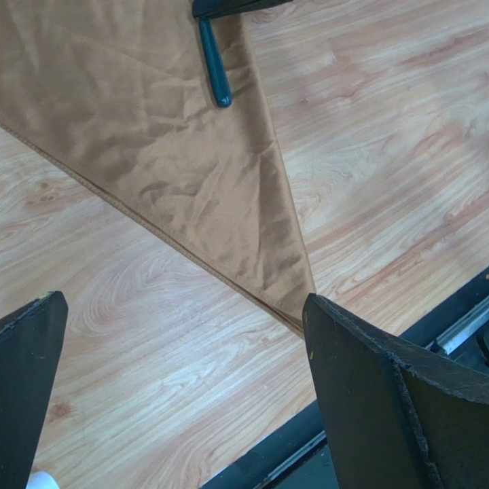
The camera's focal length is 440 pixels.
Distance from the claw tips to the cloth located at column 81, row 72 is estimated at 301 millimetres.
